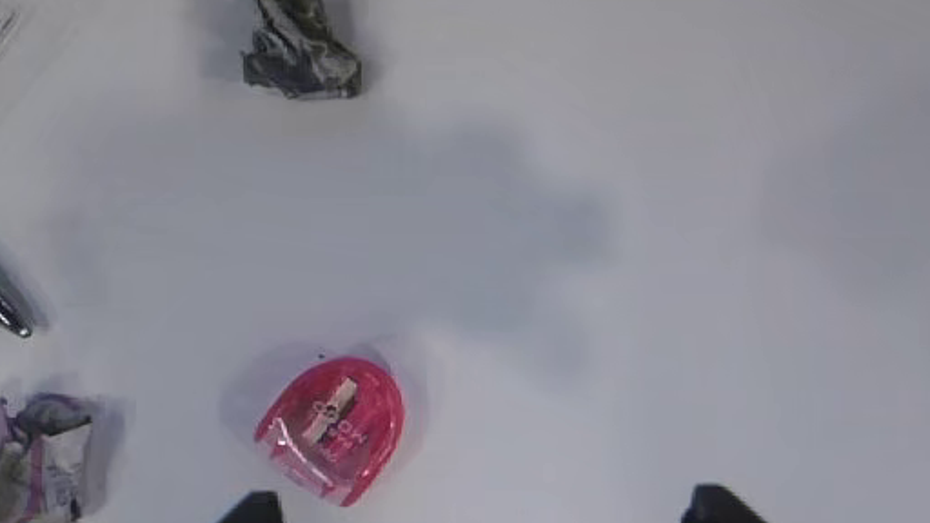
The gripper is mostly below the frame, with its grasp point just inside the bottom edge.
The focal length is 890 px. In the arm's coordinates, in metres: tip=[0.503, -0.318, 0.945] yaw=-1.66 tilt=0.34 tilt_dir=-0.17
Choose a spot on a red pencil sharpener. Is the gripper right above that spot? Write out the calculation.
Red pencil sharpener: pixel (333, 425)
Going straight down, the gripper lands at: (456, 363)
Error right in the image ≈ -0.036 m
Error up in the image ≈ -0.016 m
Image right, in the arm's axes = (cos(yaw), sin(yaw)) = (cos(-1.66), sin(-1.66)) = (-0.089, -0.996)
Image up, in the arm's axes = (-sin(yaw), cos(yaw)) = (0.996, -0.089)
Move = error right * image right + error up * image up = -0.036 * (-0.089, -0.996) + (-0.016) * (0.996, -0.089) = (-0.013, 0.037) m
Target = tip + move = (0.503, -0.318) + (-0.013, 0.037) = (0.490, -0.281) m
Length of the move = sqrt((-0.013)^2 + 0.037^2) = 0.039 m
Lined up (within 0.02 m)? 0.039 >= 0.02, so no
